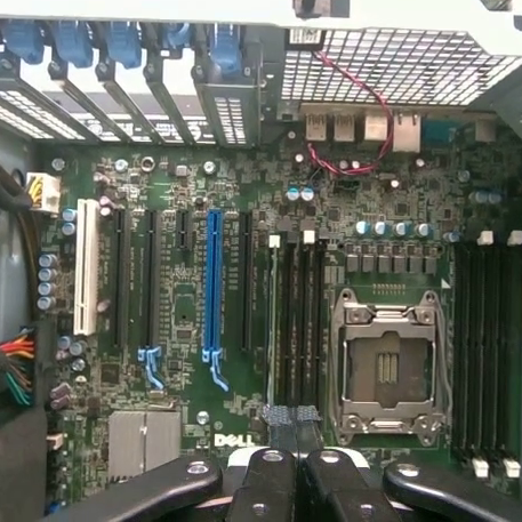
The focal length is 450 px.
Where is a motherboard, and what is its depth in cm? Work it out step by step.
Location: (263, 281)
Opposite edges: (56, 323), (454, 299)
Size in pixels = √((454 - 56)² + (323 - 299)²) = 399 px
Actual size ≈ 26.5 cm
Depth = focal length × actual size / size in pixels = 450 × 26.5 / 399 = 29.9 cm
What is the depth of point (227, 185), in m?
0.302
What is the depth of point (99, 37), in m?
0.185
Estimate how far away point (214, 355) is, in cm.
28.4
